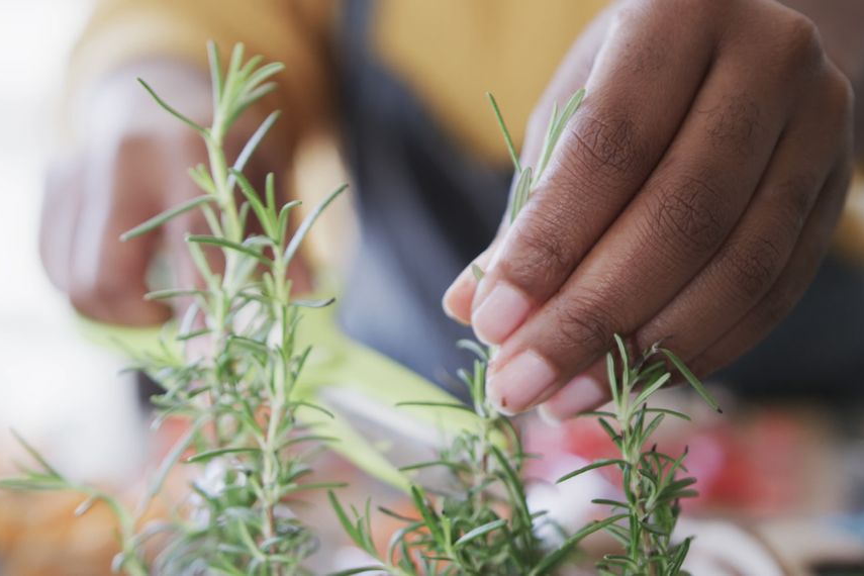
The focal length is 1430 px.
1. How long is the green needle leaf located at (164, 217), as best you can tell (inches)?
0.9 inches
2. For this image, determine the depth of the green needle leaf located at (164, 217). Give it in inches.
13.4 inches
3. how wide would u say the green needle leaf located at (164, 217) is
Give it in inches.
0.1 inches
